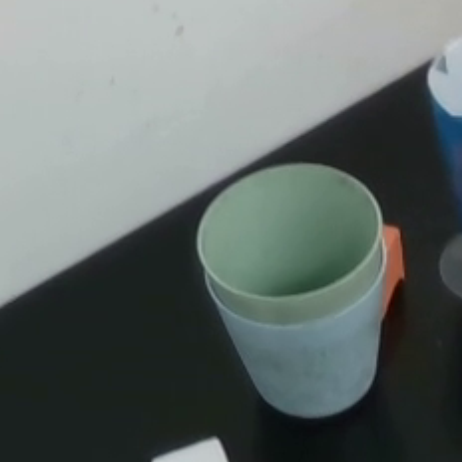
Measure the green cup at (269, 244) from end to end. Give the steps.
Real size ≈ 7.9 cm
Endpoints: (198, 249), (380, 238)
Size in pixels = √((380 - 198)² + (249 - 238)²) = 182 px
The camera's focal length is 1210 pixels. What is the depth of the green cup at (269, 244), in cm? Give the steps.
Distance = focal length × real size / size in pixels = 1210 × 7.9 / 182 = 52.5 cm
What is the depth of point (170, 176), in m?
0.705
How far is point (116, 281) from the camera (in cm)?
68.8
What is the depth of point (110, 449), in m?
0.610
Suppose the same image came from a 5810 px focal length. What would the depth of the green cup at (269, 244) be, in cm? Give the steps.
Distance = focal length × real size / size in pixels = 5810 × 7.9 / 182 = 252.2 cm
